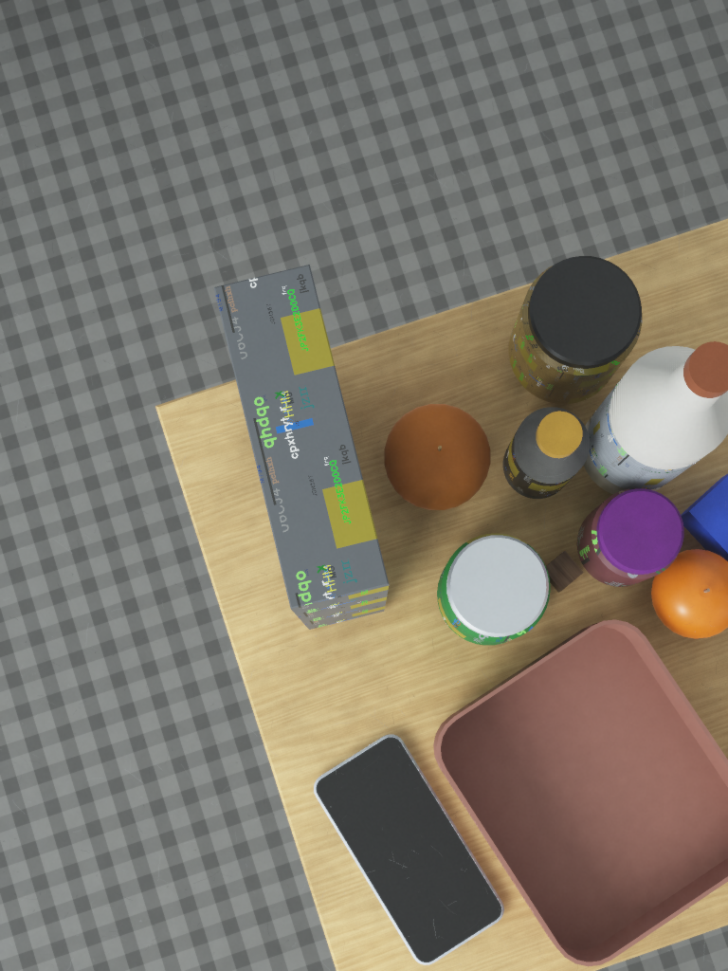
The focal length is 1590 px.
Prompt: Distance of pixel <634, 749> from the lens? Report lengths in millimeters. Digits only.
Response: 1181

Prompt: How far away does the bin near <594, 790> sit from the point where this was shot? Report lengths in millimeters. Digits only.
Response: 1177

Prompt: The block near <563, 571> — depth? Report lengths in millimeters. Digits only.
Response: 1180

